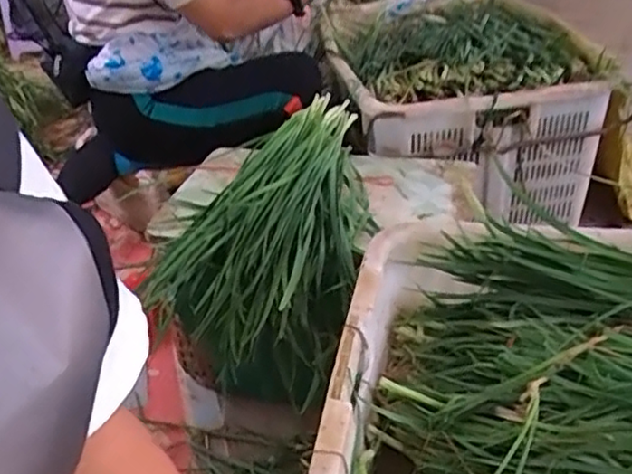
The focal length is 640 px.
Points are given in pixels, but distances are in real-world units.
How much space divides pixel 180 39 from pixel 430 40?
0.484 meters

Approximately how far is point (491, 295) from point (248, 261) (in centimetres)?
31.0

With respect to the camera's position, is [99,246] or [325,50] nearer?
[99,246]

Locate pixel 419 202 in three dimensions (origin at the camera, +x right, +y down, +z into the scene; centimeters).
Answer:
(15.6, -5.2, 96.5)

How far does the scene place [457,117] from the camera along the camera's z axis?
1058 mm

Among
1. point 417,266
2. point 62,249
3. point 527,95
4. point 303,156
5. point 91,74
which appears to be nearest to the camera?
point 62,249

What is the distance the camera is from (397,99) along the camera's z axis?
111.5 centimetres

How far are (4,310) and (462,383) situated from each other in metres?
0.533

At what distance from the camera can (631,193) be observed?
1.447m

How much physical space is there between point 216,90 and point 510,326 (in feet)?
2.570

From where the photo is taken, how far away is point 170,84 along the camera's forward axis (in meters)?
1.247

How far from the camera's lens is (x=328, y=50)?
1377 millimetres

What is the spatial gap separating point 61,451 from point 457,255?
59.6 centimetres

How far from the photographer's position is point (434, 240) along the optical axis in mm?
745

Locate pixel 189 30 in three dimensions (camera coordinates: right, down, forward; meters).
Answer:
(-0.249, -0.408, 1.267)

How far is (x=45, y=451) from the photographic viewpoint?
0.654ft

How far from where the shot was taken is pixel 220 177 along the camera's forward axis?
3.533ft

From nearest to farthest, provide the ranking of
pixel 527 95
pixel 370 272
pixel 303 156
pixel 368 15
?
pixel 370 272 < pixel 303 156 < pixel 527 95 < pixel 368 15

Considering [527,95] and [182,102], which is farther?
[182,102]

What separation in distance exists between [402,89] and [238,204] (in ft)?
1.329

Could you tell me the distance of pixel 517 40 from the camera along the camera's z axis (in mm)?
1186

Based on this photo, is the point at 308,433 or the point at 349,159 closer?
the point at 308,433

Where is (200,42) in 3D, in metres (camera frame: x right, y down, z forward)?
(-0.228, -0.384, 1.273)
